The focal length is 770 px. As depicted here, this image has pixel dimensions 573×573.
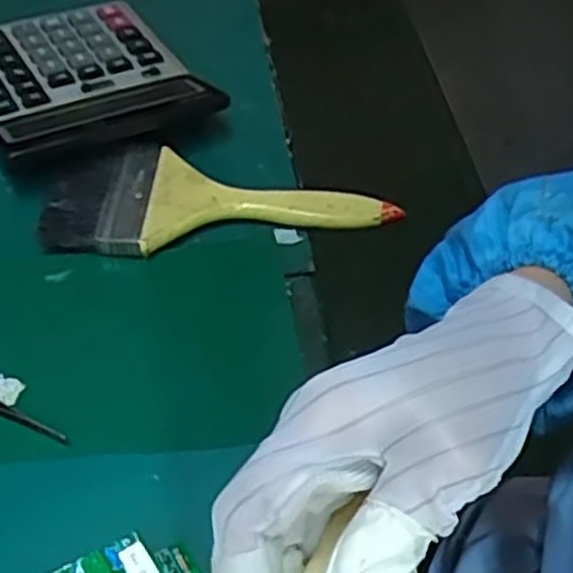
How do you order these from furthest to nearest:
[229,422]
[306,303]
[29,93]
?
[29,93]
[306,303]
[229,422]

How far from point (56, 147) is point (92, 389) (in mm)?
163

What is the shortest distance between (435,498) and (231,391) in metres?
0.20

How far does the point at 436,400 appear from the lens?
0.727ft

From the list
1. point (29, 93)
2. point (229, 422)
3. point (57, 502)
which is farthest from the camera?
point (29, 93)

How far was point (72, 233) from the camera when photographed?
458 millimetres

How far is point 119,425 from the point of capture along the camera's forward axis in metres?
0.38

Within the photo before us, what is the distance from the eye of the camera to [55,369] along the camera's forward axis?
0.41 m

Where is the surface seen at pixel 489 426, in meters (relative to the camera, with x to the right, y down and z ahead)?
(0.059, 0.041, 0.219)

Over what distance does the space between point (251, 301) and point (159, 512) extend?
0.473 feet

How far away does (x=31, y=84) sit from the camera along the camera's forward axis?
547 millimetres

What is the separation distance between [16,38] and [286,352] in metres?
0.33

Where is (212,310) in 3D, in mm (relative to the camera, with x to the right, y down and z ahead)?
(-42, 15, 447)

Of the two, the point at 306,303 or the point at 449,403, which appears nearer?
the point at 449,403

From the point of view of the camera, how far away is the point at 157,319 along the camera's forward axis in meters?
0.44

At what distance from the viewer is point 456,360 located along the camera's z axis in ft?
0.76

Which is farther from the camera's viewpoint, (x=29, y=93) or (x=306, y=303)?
(x=29, y=93)

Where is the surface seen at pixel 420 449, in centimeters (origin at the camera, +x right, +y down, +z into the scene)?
(3.8, 4.7, 21.6)

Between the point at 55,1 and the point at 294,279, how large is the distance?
1.706ft

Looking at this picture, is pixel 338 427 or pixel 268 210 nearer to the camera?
pixel 338 427

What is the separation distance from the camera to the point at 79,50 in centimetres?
57.8

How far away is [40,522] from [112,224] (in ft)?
0.61

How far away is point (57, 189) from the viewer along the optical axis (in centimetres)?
47.9
